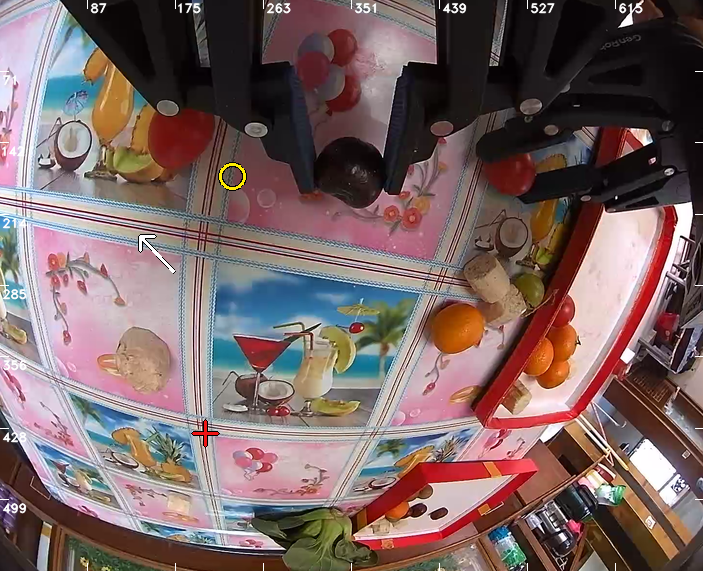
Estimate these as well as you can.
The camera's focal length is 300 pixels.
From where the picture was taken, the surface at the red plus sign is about 204 millimeters away.
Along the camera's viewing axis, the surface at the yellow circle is 134 millimeters out.
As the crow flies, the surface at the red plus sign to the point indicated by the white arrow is 165 millimeters.
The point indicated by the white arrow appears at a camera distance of 134 millimeters.
